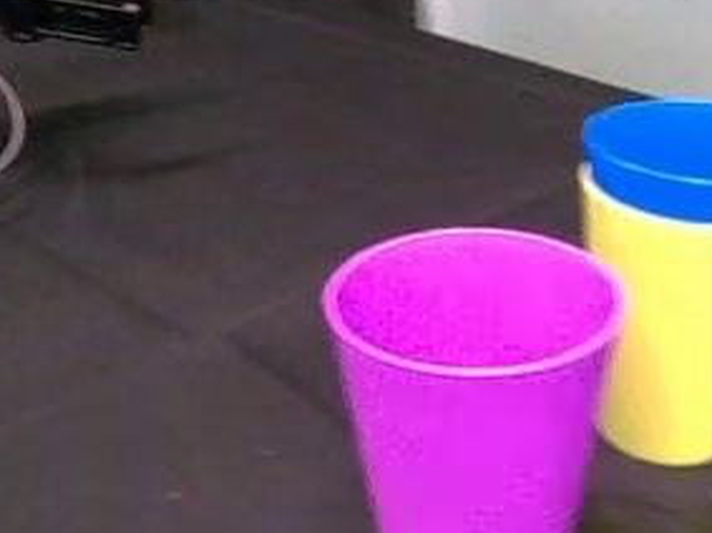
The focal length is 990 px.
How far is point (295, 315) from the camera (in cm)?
36.5
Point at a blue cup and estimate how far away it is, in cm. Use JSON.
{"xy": [667, 179], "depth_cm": 23.6}
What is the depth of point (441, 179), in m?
0.477
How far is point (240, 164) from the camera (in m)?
0.488
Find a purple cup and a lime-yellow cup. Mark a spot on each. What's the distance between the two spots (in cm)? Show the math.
Purple cup: pixel (476, 333), depth ≈ 25.4 cm
Lime-yellow cup: pixel (705, 280), depth ≈ 24.9 cm
Gap in the image plane ≈ 5.9 cm
Depth gap = 25.4 - 24.9 = 0.5 cm
Straight-line distance = sqrt(gap in the image plane^2 + depth gap^2) = sqrt(5.9^2 + 0.5^2) = 5.9 cm
